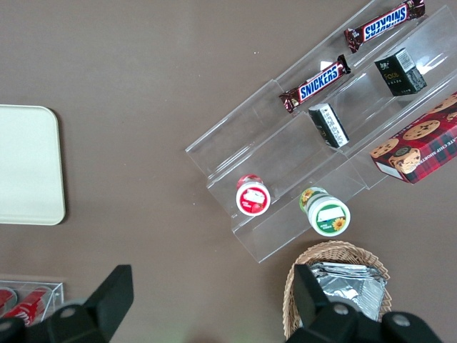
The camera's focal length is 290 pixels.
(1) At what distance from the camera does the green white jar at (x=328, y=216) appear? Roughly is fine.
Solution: roughly 37 cm
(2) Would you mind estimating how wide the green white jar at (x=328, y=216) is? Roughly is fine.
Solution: roughly 5 cm
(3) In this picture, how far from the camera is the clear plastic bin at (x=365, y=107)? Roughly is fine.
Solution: roughly 58 cm
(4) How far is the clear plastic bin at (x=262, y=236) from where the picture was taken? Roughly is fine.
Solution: roughly 57 cm
